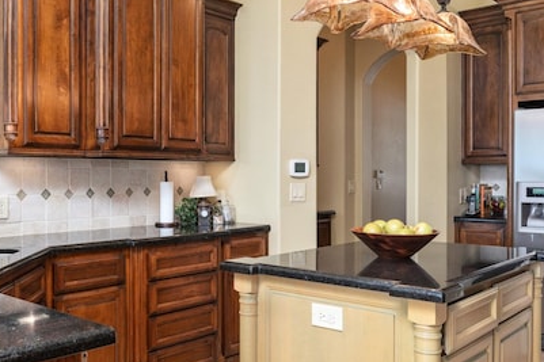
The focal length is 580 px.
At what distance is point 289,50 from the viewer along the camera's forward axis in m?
3.92

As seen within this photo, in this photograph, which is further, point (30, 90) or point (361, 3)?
point (30, 90)

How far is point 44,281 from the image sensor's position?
2.58 m

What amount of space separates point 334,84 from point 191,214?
270cm

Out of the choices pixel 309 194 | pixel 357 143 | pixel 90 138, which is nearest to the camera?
pixel 90 138

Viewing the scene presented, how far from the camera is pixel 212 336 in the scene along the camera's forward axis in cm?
345

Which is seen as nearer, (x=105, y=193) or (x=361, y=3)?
(x=361, y=3)

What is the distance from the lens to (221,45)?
396 centimetres

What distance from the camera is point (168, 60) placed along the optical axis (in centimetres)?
343

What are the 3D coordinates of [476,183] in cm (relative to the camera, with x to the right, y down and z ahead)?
(184, 2, 541)

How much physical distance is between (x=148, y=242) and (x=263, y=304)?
100 cm

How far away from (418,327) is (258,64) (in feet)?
8.23

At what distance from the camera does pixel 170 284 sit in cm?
318

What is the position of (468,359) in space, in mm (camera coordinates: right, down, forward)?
(675, 620, 2074)

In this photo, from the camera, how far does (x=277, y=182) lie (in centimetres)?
385

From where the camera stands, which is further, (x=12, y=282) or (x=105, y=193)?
(x=105, y=193)

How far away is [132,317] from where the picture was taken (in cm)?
300

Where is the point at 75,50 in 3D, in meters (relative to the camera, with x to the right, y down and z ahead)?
(-1.06, -0.70, 3.03)

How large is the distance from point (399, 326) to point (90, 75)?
2.10 m

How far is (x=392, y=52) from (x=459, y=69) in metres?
0.89

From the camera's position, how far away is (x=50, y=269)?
264 centimetres

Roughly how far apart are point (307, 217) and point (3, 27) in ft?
7.43

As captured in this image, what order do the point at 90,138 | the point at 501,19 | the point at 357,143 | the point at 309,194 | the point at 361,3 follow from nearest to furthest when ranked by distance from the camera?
1. the point at 361,3
2. the point at 90,138
3. the point at 309,194
4. the point at 501,19
5. the point at 357,143
